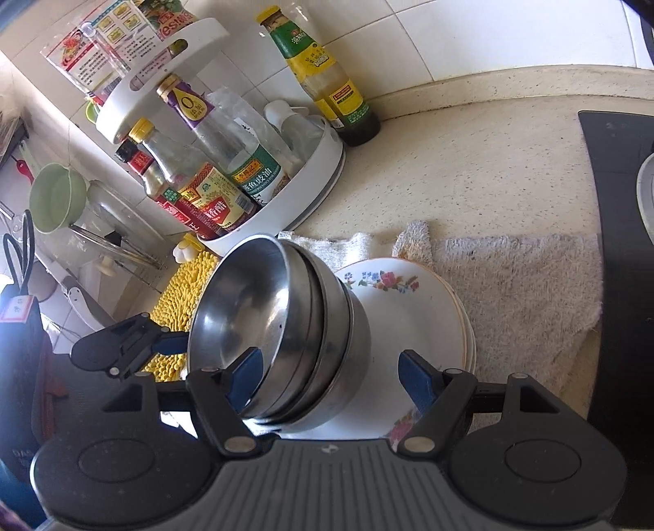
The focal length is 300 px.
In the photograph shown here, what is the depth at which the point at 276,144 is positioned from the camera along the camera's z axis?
1.294 feet

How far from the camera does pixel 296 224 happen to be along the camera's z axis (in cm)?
42.1

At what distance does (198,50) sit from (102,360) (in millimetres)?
362

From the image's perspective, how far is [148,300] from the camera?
67.4 cm

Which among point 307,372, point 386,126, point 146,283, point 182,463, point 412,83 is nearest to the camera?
point 182,463

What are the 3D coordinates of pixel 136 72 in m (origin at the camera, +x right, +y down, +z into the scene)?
(-0.230, -0.249, 0.245)

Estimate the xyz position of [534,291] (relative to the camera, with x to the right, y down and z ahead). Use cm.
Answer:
(15.3, 0.8, 18.9)

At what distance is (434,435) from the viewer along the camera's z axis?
58 millimetres

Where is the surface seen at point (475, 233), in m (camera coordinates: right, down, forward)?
(0.134, -0.043, 0.253)

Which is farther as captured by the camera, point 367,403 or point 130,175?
point 130,175

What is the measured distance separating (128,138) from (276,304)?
0.374 m

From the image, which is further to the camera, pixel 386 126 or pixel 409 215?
pixel 386 126

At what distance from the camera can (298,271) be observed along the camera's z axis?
0.137m

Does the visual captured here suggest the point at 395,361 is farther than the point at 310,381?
Yes

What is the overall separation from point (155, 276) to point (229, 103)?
1.676 ft

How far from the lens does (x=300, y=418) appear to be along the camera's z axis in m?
0.142

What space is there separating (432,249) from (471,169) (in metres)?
0.116

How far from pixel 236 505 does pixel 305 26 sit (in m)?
0.550

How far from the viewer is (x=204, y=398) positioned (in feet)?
0.239

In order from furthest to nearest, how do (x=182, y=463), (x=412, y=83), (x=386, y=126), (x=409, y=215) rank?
(x=386, y=126), (x=412, y=83), (x=409, y=215), (x=182, y=463)

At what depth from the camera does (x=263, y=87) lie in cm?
51.6

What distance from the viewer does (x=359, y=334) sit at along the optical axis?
15.5 cm

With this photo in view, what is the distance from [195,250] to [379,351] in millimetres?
463
